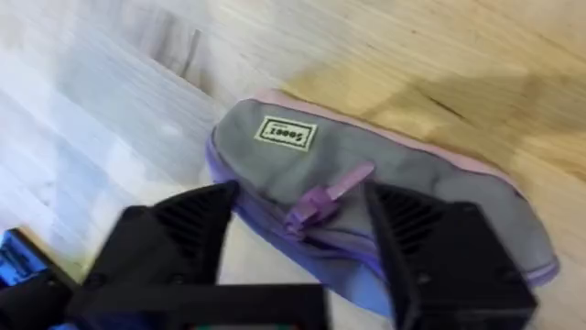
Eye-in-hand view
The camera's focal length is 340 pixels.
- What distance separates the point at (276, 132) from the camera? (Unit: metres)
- 0.229 metres
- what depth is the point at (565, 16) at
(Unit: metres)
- 0.210 metres
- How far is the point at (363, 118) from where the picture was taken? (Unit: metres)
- 0.261 metres
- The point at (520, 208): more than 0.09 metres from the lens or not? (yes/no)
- yes
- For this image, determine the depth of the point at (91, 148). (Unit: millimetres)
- 365 millimetres
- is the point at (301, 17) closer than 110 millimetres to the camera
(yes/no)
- no
